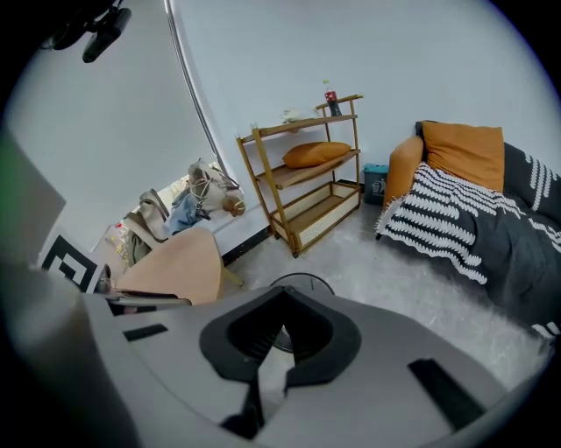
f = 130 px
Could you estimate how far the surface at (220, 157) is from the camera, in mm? 769mm.
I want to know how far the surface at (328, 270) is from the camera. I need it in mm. 678mm.
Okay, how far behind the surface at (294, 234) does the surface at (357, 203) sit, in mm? 251mm.
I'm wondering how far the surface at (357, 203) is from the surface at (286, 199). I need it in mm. 550mm.
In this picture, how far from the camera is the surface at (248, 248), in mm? 939mm.
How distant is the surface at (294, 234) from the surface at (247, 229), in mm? 354mm.
